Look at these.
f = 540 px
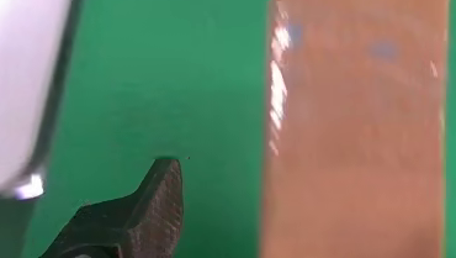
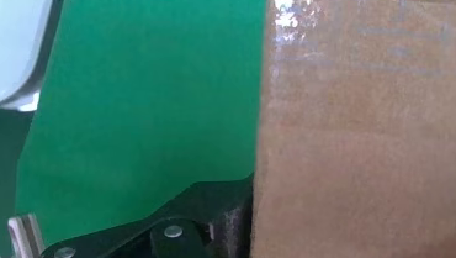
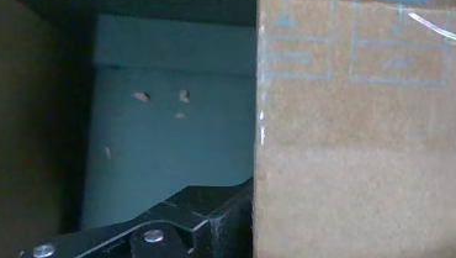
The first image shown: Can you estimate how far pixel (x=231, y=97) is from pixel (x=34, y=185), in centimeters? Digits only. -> 18.1
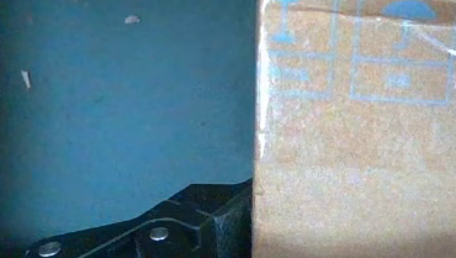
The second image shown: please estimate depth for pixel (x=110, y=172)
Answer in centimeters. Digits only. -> 42.4
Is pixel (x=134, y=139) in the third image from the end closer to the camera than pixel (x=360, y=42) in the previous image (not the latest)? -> No
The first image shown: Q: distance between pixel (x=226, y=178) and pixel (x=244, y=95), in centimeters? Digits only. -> 6.9
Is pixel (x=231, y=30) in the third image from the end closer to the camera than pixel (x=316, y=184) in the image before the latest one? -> No
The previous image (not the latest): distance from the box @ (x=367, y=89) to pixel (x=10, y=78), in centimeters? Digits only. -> 34.9
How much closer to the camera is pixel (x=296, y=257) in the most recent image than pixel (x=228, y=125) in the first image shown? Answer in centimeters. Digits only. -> 32.3
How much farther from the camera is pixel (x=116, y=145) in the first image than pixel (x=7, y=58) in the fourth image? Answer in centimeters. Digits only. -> 15.2
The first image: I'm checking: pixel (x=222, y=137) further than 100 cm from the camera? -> No
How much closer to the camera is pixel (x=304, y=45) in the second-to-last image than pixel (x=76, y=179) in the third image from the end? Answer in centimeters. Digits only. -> 31.3
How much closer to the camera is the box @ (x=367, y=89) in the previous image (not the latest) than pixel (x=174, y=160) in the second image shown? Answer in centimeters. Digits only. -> 29.9
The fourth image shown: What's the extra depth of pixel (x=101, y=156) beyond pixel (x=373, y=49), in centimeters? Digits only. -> 19.5
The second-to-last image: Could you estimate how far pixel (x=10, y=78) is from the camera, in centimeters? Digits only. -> 41.3
